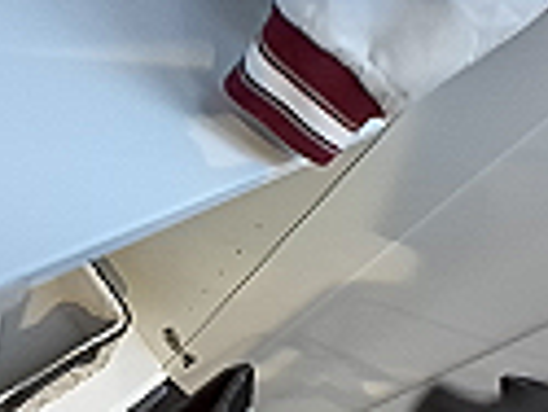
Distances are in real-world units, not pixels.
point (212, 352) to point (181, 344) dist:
8.1 centimeters
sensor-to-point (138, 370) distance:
86.3 centimeters
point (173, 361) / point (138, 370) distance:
7.4 centimeters
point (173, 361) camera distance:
87.3 centimeters
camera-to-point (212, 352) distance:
78.4 centimeters
